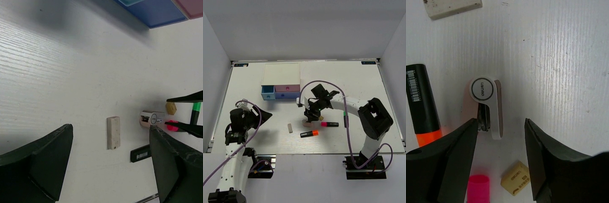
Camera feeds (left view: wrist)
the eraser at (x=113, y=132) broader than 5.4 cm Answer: No.
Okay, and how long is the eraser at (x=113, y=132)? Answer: Looks like 56 mm.
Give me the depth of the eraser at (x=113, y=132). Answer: Looks like 295 mm.
